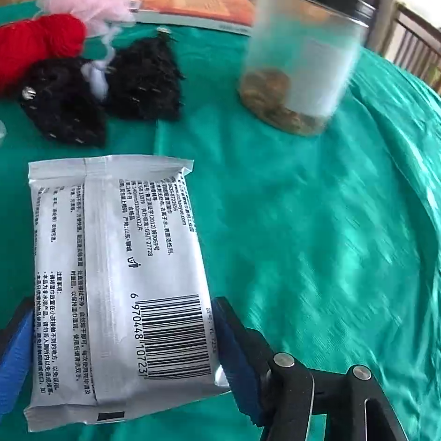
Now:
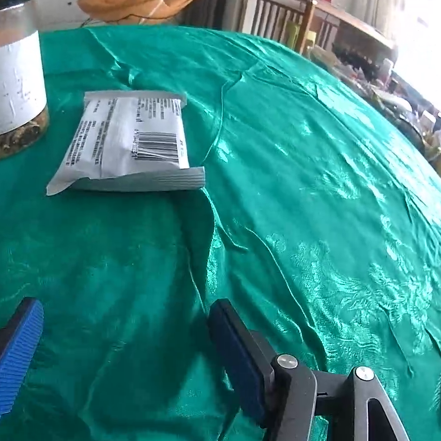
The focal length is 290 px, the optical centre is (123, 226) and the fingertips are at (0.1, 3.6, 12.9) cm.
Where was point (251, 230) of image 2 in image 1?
out of view
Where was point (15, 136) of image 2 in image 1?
[316, 122]
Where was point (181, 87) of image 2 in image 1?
[397, 124]
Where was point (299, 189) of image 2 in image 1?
out of view
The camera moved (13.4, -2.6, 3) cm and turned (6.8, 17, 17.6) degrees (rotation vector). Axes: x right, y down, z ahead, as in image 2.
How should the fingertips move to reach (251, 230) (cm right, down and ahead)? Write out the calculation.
In image 1: out of view, so can't triangulate
Estimated depth ≈ 15.1 cm
Right of the camera ≈ 7.2 cm
Down from the camera ≈ 0.2 cm
Offset = (right, down, depth) − fingertips = (7.2, 0.2, 15.1) − (0.1, 3.6, 12.9) = (7.1, -3.4, 2.2) cm
Between the fingers? no
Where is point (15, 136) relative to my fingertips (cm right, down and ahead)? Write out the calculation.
In image 1: (316, 122)
Lens distortion: too large to triangulate
Estimated depth ≈ 18.2 cm
Right of the camera ≈ -7.4 cm
Down from the camera ≈ -6.2 cm
Offset = (right, down, depth) − fingertips = (-7.4, -6.2, 18.2) − (0.1, 3.6, 12.9) = (-7.5, -9.8, 5.3) cm
Between the fingers? no
